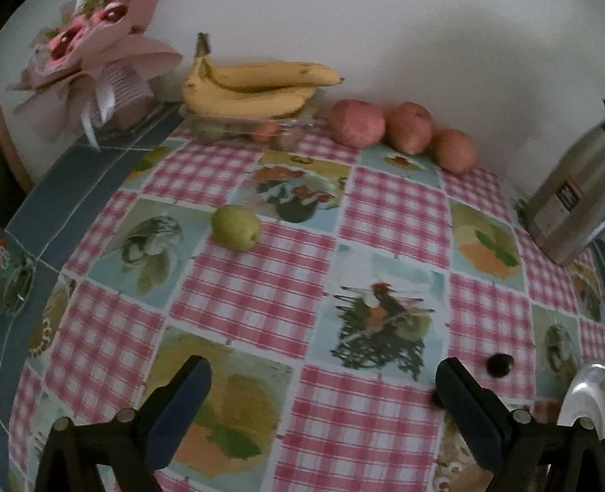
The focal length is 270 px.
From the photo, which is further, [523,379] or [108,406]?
[523,379]

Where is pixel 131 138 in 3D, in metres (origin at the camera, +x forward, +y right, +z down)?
(0.371, -0.293, -0.192)

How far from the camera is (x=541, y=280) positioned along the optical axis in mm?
252

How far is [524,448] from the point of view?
0.124 feet

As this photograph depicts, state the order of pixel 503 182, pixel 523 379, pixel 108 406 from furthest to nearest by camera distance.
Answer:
pixel 503 182 → pixel 523 379 → pixel 108 406

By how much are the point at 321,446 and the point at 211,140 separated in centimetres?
37.8

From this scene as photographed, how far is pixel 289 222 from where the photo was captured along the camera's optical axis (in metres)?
0.27

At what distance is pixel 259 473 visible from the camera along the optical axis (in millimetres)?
141

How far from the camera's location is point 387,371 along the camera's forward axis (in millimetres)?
192

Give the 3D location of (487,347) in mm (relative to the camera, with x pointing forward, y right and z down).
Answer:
(203, 178, 93)

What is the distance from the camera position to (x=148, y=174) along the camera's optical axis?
0.31 m

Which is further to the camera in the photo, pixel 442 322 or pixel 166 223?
pixel 166 223

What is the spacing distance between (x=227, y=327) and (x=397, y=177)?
268 millimetres

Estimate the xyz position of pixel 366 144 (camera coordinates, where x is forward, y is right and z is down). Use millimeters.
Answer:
(349, 86, -141)

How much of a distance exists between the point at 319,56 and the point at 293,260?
317 mm

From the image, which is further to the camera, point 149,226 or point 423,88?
point 423,88

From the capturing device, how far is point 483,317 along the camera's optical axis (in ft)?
0.73

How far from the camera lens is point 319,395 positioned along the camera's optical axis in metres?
0.18

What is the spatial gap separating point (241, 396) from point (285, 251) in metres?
0.13

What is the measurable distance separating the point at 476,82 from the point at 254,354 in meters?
0.46

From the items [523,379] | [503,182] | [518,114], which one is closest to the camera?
[523,379]

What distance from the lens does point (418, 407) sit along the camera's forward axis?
17.4 cm

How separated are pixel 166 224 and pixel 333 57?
0.33 metres
